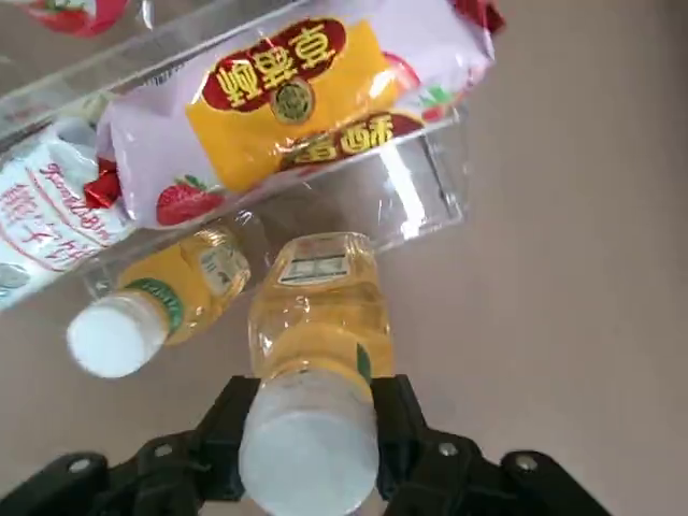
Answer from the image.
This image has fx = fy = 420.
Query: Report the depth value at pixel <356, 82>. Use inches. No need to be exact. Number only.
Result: 6
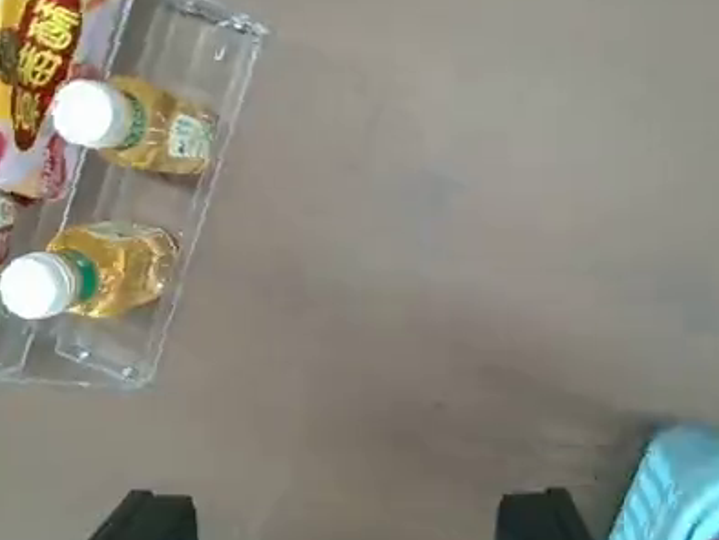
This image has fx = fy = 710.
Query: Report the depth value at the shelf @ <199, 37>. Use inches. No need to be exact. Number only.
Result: 23
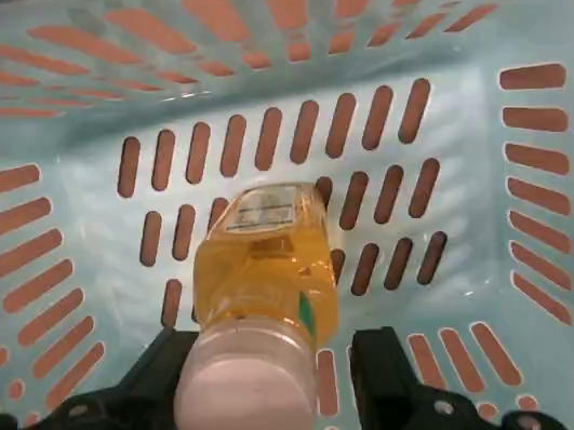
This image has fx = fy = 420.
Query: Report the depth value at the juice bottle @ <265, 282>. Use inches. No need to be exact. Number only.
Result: 6
